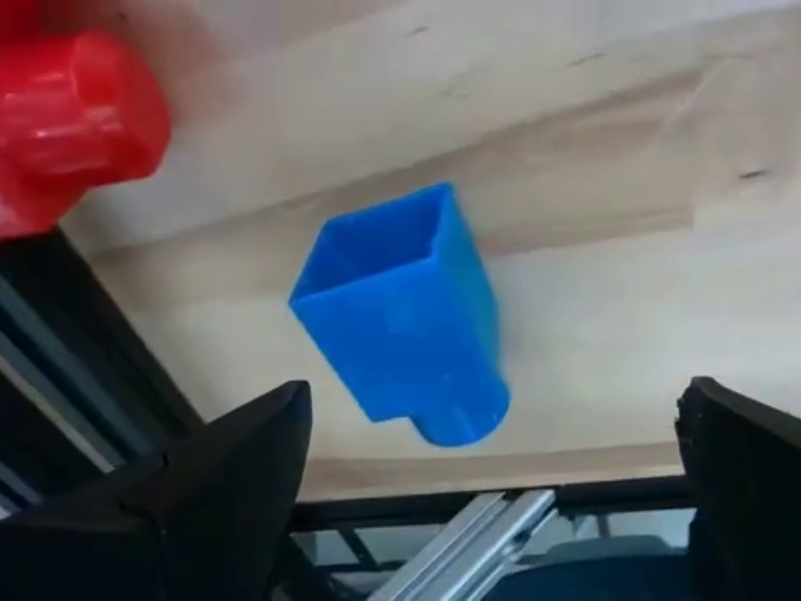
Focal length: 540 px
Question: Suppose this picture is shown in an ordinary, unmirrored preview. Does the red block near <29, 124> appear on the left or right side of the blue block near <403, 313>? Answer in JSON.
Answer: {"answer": "left"}

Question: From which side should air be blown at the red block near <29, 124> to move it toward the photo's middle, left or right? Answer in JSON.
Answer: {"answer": "left"}

